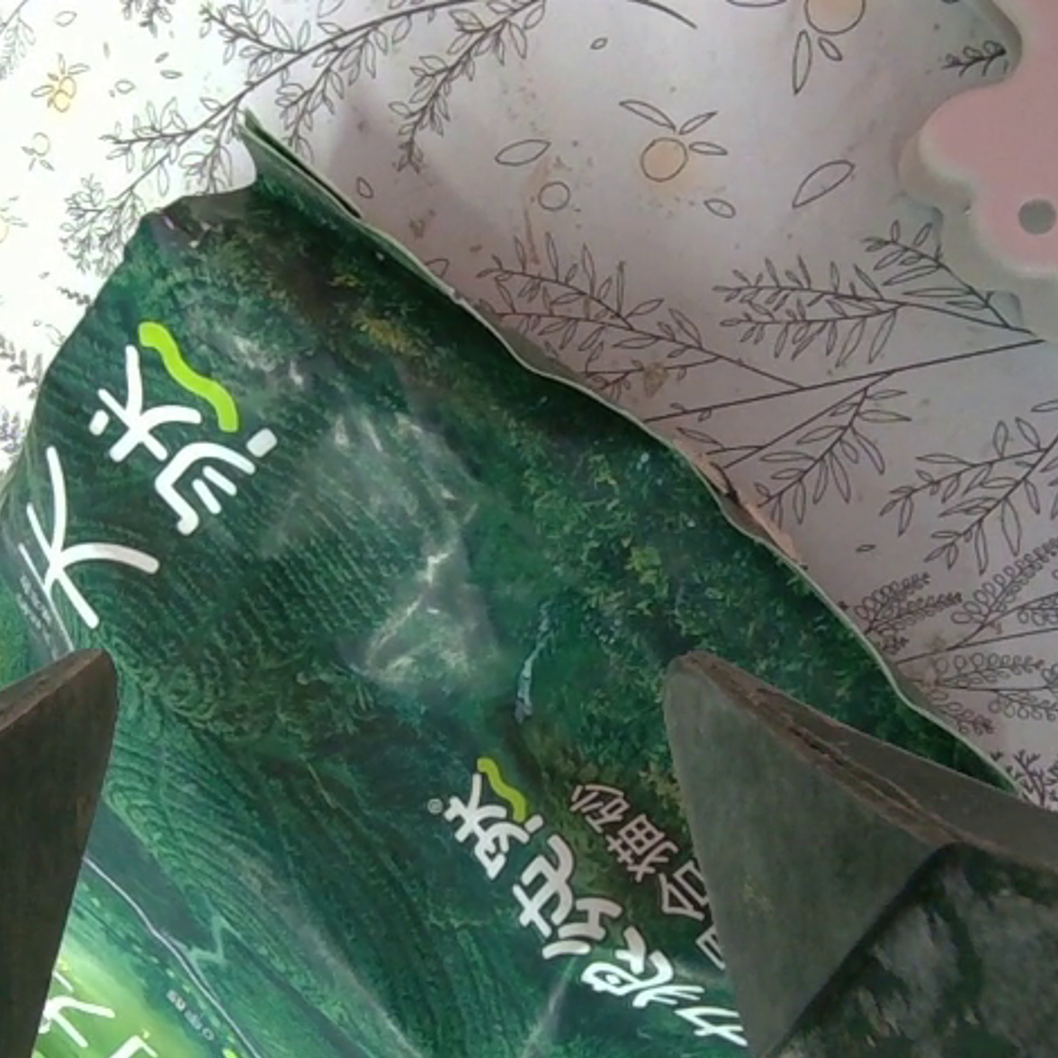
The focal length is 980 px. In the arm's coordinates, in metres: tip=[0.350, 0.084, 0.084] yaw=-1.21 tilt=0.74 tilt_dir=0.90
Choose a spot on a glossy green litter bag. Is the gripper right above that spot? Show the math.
Glossy green litter bag: pixel (388, 561)
Where the gripper would land: (475, 604)
Offset right in the image ≈ -0.015 m
Offset up in the image ≈ 0.008 m
Image right, in the arm's axes = (cos(yaw), sin(yaw)) = (cos(-1.21), sin(-1.21)) = (0.353, -0.936)
Image up, in the arm's axes = (-sin(yaw), cos(yaw)) = (0.936, 0.353)
Move = offset right * image right + offset up * image up = -0.015 * (0.353, -0.936) + 0.008 * (0.936, 0.353) = (0.002, 0.017) m
Target = tip + move = (0.350, 0.084) + (0.002, 0.017) = (0.352, 0.101) m
Length of the move = sqrt(0.002^2 + 0.017^2) = 0.017 m
Lined up (within 0.02 m)? 0.017 < 0.02, so yes
